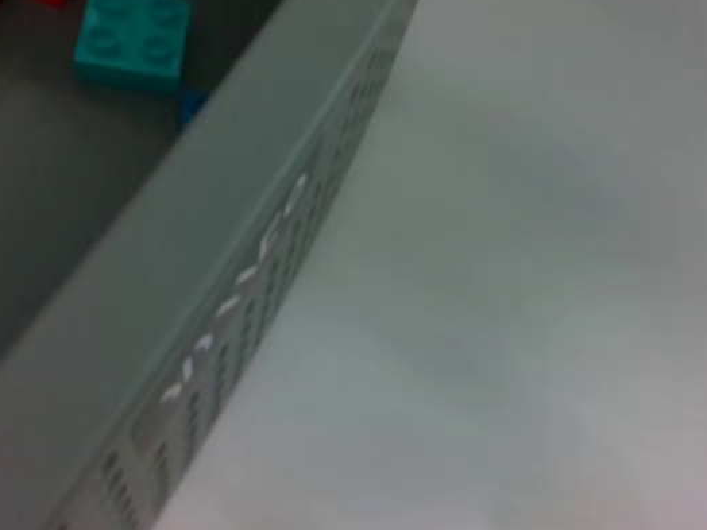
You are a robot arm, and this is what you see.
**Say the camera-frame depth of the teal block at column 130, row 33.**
Around 24.9 cm.

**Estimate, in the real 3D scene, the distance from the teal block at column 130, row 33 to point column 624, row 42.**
It's about 18.3 cm.

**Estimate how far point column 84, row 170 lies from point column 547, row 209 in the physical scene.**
~14.7 cm

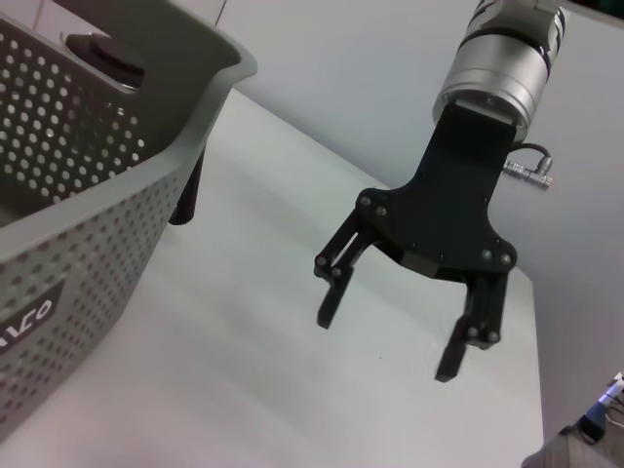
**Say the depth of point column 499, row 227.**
Around 87.9 cm.

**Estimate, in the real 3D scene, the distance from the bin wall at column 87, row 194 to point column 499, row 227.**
It's about 76.2 cm.

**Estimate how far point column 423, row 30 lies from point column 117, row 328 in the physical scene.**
~60.9 cm

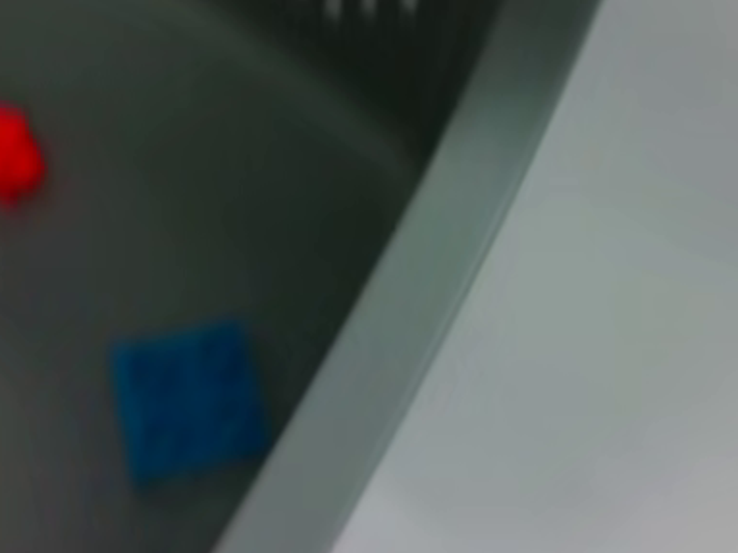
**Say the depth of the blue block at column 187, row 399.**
Around 26.8 cm.

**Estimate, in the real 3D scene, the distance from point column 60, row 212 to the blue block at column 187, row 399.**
It's about 5.8 cm.

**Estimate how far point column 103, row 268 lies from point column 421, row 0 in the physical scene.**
~9.9 cm

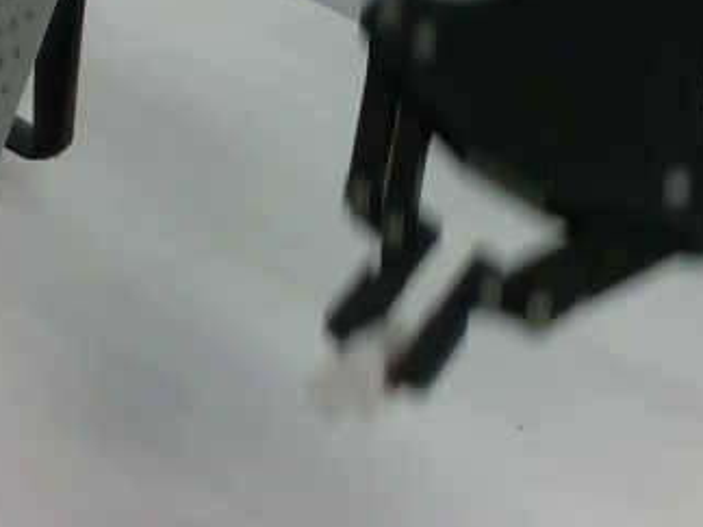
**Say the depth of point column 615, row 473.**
Around 49.2 cm.

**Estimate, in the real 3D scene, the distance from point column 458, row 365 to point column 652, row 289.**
It's about 19.5 cm.

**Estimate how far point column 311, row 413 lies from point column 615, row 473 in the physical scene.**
~12.4 cm

